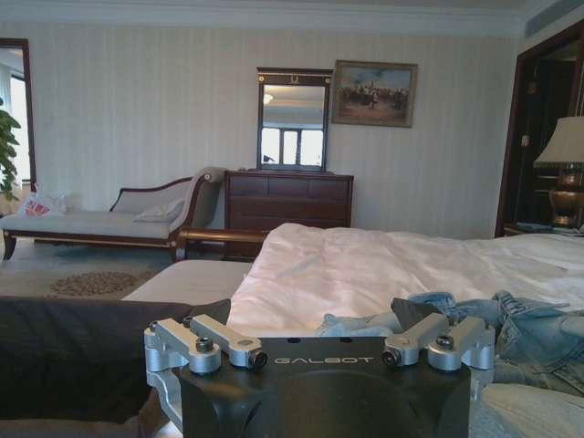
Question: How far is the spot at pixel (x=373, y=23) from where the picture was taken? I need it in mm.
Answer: 3486 millimeters

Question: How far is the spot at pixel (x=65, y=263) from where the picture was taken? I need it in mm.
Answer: 3127 millimeters

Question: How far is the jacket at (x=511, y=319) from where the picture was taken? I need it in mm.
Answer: 526 millimeters

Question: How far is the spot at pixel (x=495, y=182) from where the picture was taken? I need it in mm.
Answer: 3662 millimeters

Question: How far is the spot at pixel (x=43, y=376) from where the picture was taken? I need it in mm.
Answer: 590 millimeters

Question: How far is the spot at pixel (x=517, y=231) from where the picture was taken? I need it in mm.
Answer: 2386 millimeters

